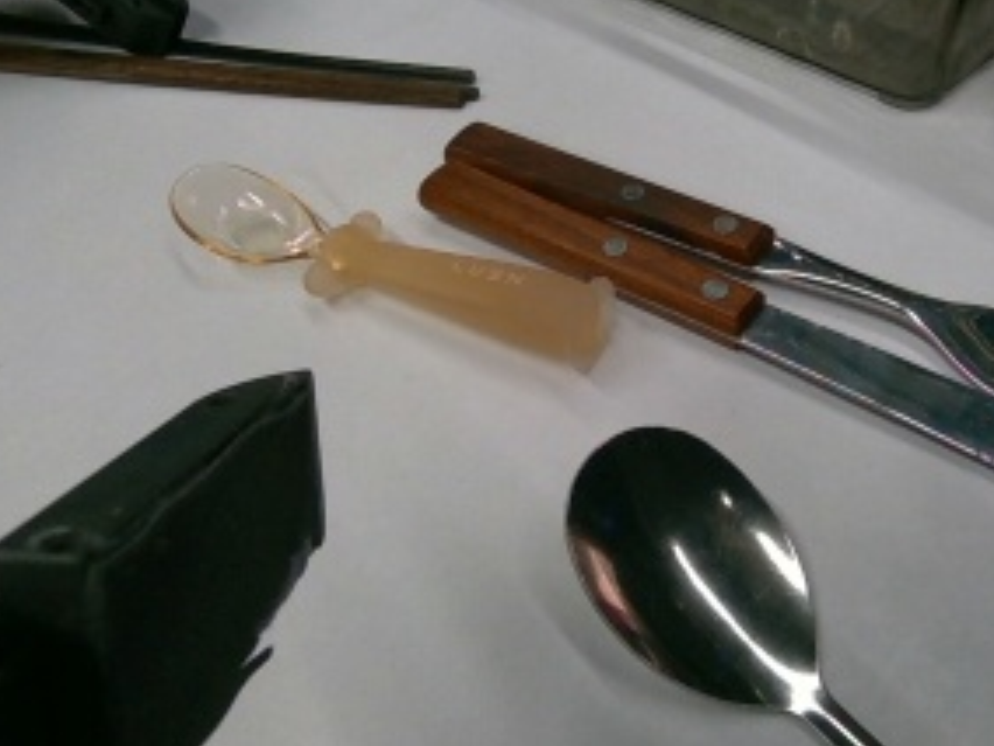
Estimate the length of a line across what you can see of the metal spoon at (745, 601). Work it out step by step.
Real span: about 2.9 cm
Edges: (648, 660), (798, 570)
Span in the image = sqrt((798 - 648)^2 + (660 - 570)^2) = 175 px
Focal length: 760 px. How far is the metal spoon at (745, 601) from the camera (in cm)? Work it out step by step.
Depth = focal length * real span / span in the image = 760 * 2.9 / 175 = 12.6 cm
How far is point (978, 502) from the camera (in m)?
0.139
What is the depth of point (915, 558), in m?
0.134
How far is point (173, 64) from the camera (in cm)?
27.9
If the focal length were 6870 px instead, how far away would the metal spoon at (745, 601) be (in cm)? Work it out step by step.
Depth = focal length * real span / span in the image = 6870 * 2.9 / 175 = 113.8 cm
